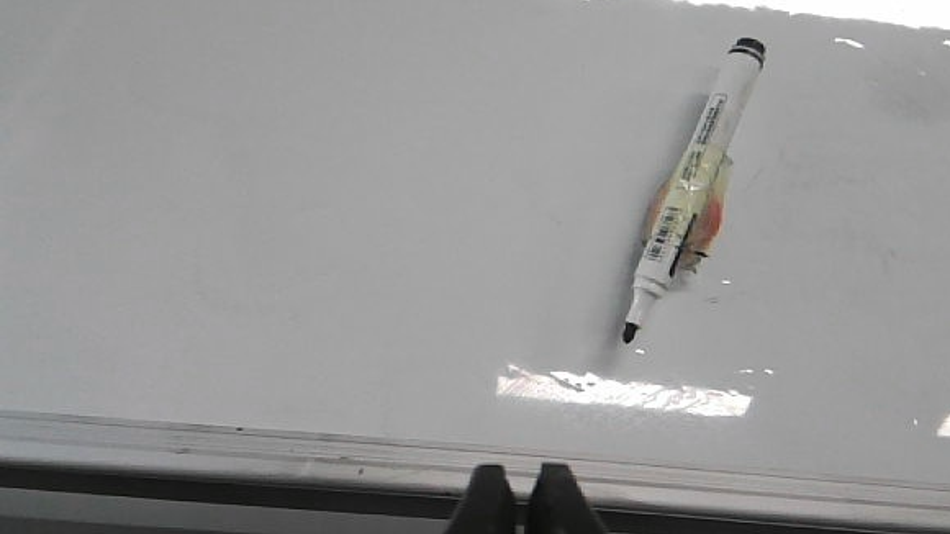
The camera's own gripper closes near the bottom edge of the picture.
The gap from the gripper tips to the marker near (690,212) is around 0.22 meters.
